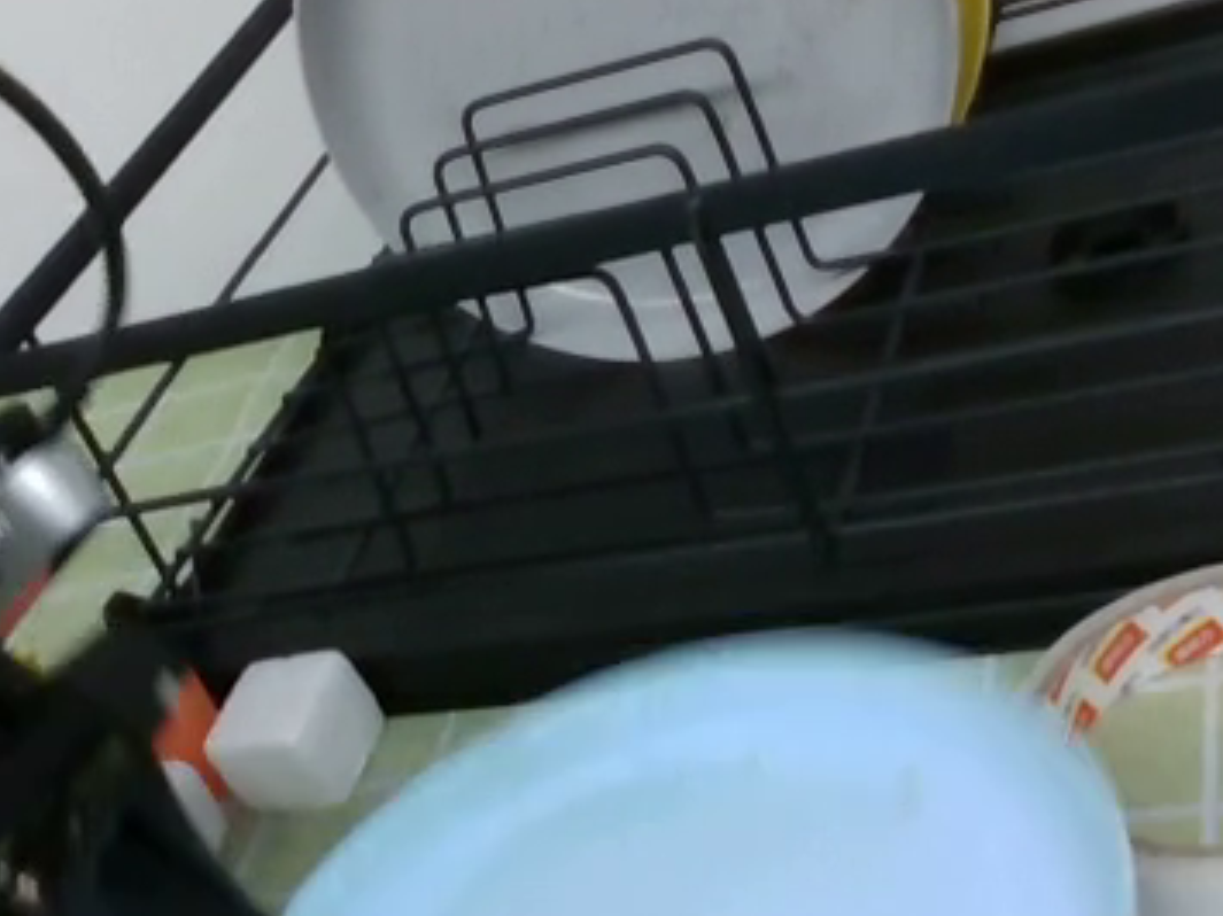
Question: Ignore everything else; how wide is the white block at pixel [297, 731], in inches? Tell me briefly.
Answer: The white block at pixel [297, 731] is approximately 1.7 inches in width.

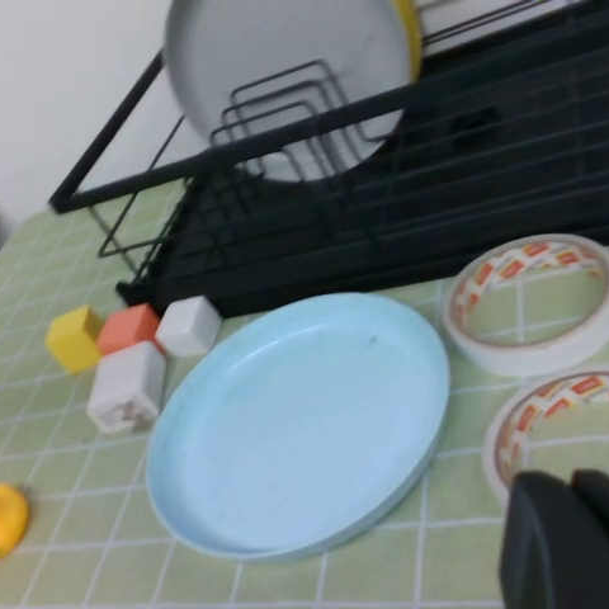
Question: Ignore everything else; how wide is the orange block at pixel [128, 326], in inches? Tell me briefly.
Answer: The orange block at pixel [128, 326] is approximately 1.8 inches in width.

